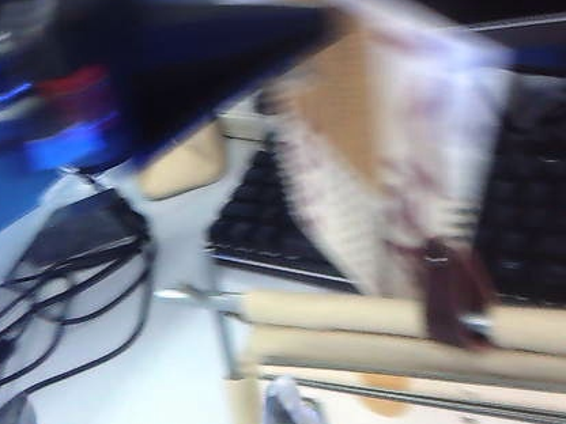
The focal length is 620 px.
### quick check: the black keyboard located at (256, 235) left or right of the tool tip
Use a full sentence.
To reach the black keyboard located at (256, 235), the hand has to go right.

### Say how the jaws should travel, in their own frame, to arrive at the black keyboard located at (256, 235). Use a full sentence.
It's 41 mm to the right, 206 mm down and 300 mm forward.

